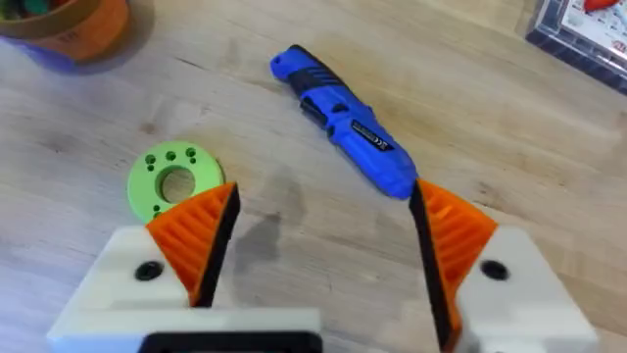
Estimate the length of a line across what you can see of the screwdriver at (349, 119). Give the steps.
Actual span ≈ 5.2 cm
Edges: (329, 139), (365, 105)
Span in pixels = √((365 − 329)² + (139 − 105)²) = 50 px
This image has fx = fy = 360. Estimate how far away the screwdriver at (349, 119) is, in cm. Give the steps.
Depth = focal length × actual span ÷ span in pixels = 360 × 5.2 ÷ 50 = 37.4 cm
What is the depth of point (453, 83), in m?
0.440
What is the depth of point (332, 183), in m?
0.393
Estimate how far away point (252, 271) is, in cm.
36.3
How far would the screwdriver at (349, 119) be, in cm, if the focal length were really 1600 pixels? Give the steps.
Depth = focal length × actual span ÷ span in pixels = 1600 × 5.2 ÷ 50 = 166.4 cm
